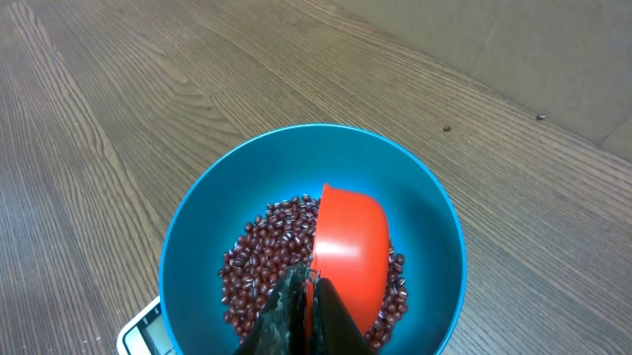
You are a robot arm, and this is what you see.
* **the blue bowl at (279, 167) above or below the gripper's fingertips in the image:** above
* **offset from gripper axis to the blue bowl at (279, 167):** 1.0 inches left, 0.9 inches down
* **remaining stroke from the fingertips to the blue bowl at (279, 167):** 5.9 inches
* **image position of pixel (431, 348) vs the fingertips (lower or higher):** lower
